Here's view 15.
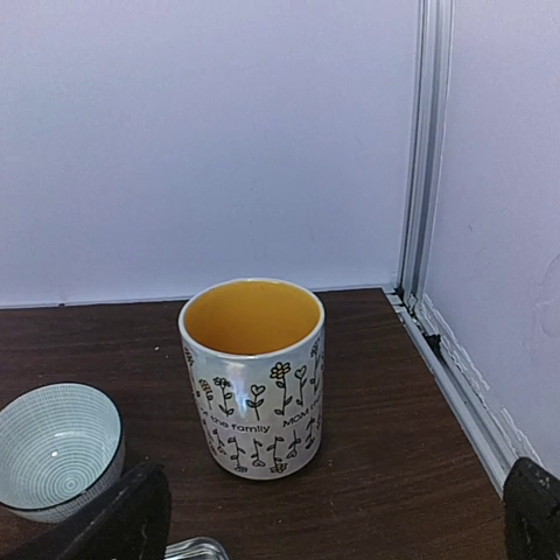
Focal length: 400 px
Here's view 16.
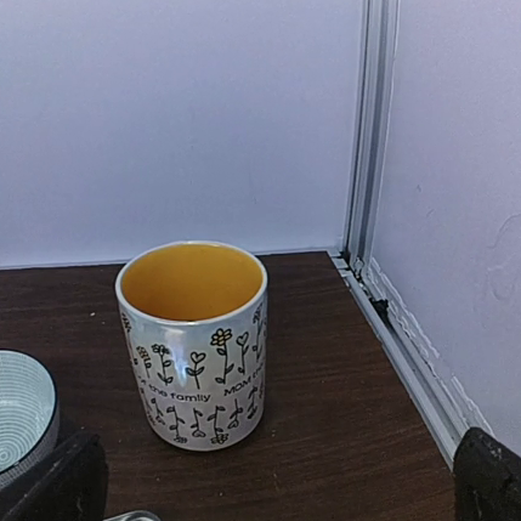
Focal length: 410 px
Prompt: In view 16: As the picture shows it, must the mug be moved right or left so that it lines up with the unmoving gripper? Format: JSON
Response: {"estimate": "right"}

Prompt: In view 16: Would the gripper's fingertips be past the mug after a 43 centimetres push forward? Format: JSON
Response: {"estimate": true}

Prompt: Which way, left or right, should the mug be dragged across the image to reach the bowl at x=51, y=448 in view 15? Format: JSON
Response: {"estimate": "left"}

